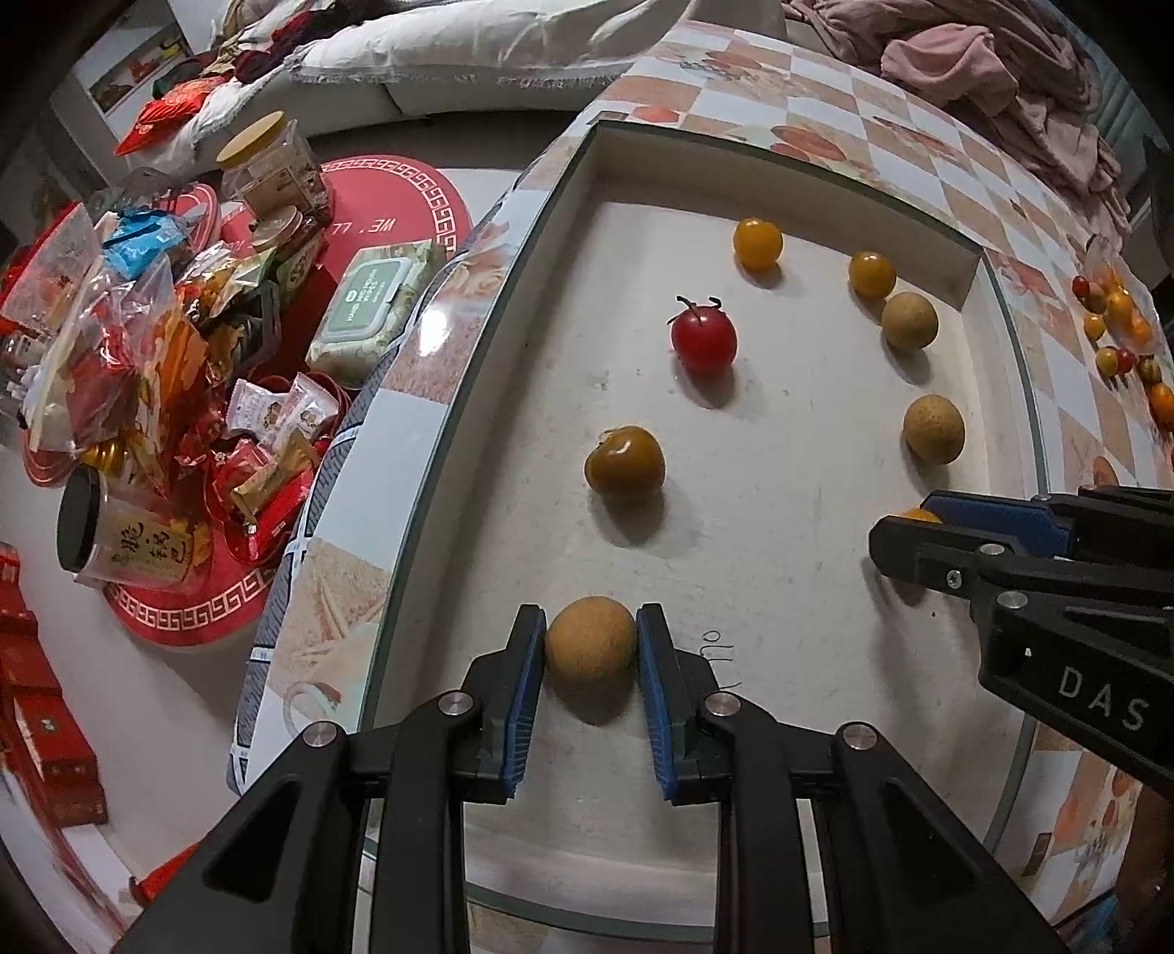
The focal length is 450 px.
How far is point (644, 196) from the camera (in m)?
0.181
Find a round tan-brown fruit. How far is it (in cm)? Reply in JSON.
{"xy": [935, 428], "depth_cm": 12.3}
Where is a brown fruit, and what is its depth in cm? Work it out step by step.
Pixel: (625, 465)
Edges: (584, 475), (662, 453)
Span in the image = √((662 - 584)² + (475 - 453)²) = 81 px
Actual span ≈ 2.3 cm
Distance = focal length · actual span / span in the image = 450 · 2.3 / 81 = 12.8 cm
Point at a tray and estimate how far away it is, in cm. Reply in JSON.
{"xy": [784, 459], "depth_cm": 14.1}
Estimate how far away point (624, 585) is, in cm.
13.1
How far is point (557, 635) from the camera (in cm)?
11.2
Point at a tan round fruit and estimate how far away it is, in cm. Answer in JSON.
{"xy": [907, 316], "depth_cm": 13.7}
